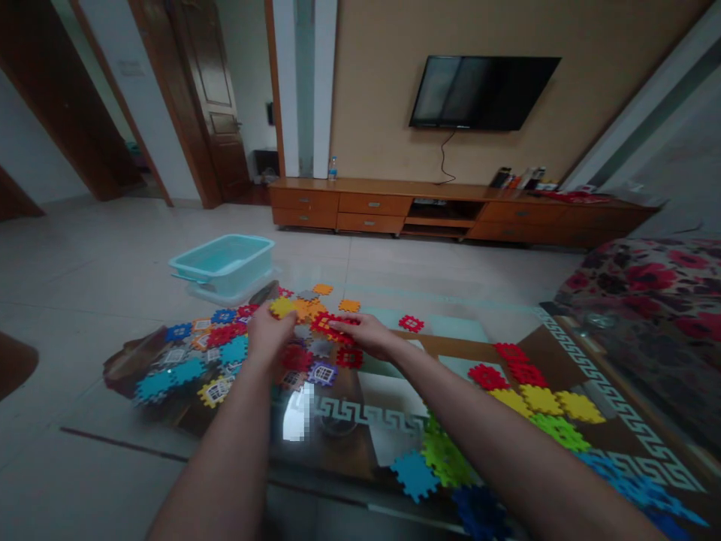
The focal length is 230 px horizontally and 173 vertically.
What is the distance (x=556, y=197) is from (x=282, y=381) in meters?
2.252

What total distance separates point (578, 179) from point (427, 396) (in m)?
2.484

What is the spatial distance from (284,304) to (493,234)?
183.2 cm

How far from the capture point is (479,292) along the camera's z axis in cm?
167.5

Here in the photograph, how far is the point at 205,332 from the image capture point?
0.477 meters

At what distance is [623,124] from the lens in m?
1.631

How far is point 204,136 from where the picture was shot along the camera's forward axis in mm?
1845

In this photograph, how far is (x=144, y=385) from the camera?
1.196 ft

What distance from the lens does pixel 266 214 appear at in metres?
2.682

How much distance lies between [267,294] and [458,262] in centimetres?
149.6

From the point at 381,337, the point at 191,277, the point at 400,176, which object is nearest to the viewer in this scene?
the point at 381,337

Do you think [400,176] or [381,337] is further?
[400,176]

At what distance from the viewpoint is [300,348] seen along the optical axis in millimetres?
476

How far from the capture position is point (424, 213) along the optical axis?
6.581 ft

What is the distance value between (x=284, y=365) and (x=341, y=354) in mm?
119

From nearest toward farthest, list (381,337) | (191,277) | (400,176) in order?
(381,337), (191,277), (400,176)

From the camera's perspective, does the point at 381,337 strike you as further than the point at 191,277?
No

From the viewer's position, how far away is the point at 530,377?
51.1 cm

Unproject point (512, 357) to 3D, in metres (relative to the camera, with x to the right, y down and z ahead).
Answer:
(0.315, 0.243, 0.552)

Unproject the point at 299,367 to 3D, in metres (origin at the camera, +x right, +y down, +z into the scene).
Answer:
(-0.122, 0.248, 0.440)

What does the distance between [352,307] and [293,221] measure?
5.148ft

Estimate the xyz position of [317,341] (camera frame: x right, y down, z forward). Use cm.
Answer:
(-9.8, 20.5, 50.5)
